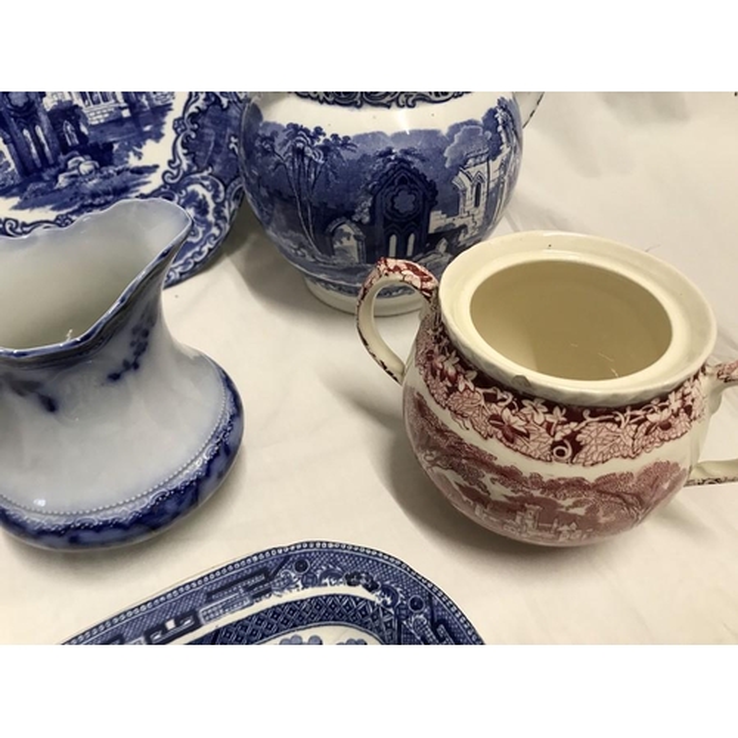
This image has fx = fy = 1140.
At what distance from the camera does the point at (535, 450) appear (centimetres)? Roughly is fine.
About 45 cm

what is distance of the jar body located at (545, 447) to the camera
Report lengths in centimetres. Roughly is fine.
About 45 cm

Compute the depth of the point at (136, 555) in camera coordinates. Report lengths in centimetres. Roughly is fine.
About 53 cm

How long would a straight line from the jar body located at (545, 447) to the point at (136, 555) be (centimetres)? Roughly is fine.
About 20 cm

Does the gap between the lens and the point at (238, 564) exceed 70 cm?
No

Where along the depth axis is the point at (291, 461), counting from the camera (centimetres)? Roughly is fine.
About 58 cm

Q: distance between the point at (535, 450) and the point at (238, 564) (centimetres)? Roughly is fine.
About 16 cm

